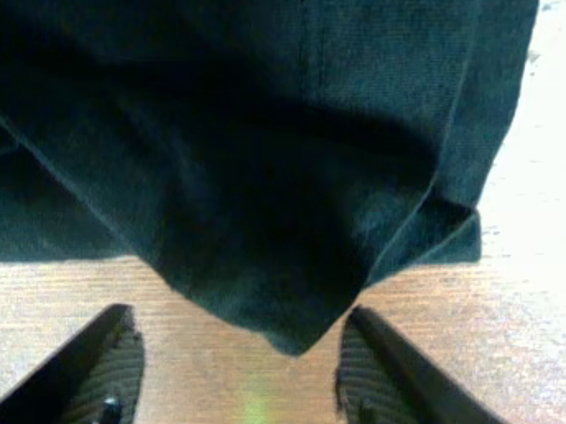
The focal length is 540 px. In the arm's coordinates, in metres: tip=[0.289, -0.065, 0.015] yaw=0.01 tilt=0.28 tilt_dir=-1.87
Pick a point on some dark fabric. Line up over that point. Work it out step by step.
Dark fabric: pixel (89, 51)
Where the gripper would land: (249, 233)
Error right in the image ≈ -0.026 m
Error up in the image ≈ 0.045 m
Image right, in the arm's axes = (cos(yaw), sin(yaw)) = (cos(0.01), sin(0.01)) = (1.000, 0.010)
Image up, in the arm's axes = (-sin(yaw), cos(yaw)) = (-0.010, 1.000)
Move = error right * image right + error up * image up = -0.026 * (1.000, 0.010) + 0.045 * (-0.010, 1.000) = (-0.026, 0.045) m
Target = tip + move = (0.289, -0.065) + (-0.026, 0.045) = (0.263, -0.020) m
Length of the move = sqrt((-0.026)^2 + 0.045^2) = 0.052 m
Lined up already (within 0.02 m)? 0.052 >= 0.02, so no
